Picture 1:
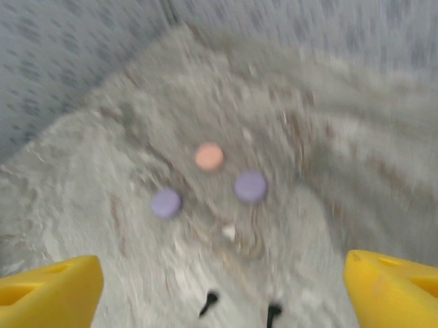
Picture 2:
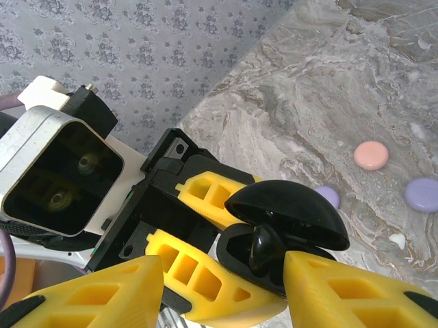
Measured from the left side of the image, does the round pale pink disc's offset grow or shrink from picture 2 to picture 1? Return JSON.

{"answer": "shrink"}

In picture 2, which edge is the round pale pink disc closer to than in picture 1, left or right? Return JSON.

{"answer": "right"}

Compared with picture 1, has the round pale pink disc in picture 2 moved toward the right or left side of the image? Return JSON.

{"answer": "right"}

